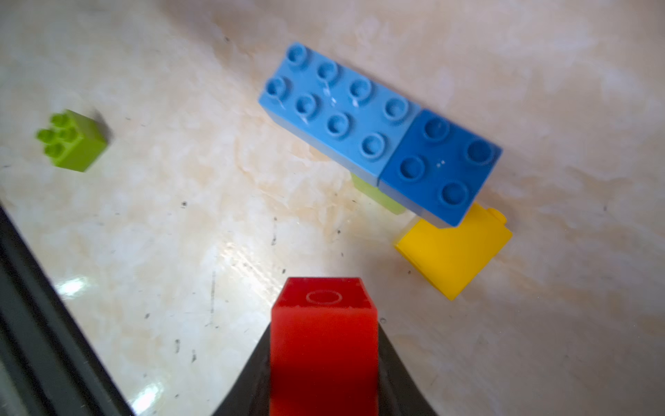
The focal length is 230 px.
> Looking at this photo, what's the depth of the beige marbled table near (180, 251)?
167 mm.
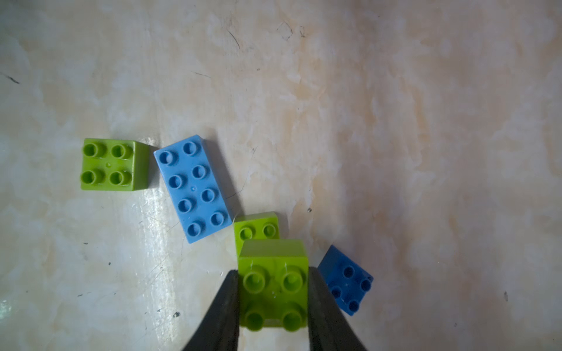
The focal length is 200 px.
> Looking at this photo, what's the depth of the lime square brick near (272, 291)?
87 mm.
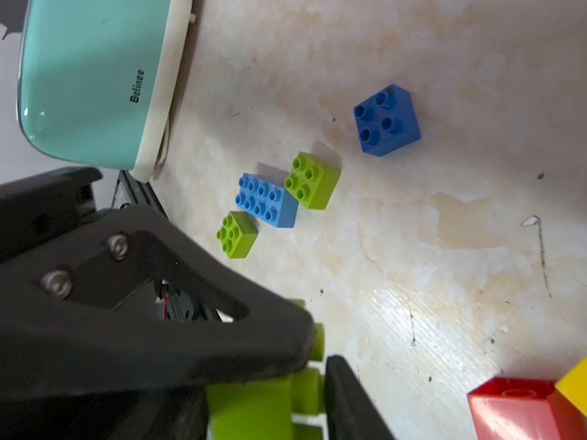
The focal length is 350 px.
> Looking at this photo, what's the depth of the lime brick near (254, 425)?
83 mm.
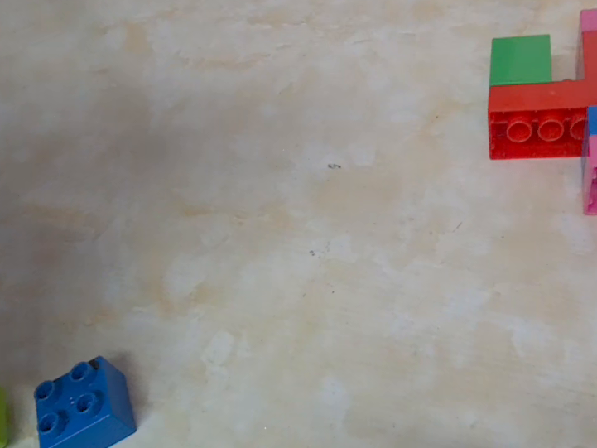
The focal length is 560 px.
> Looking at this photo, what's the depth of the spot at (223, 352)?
275 mm.
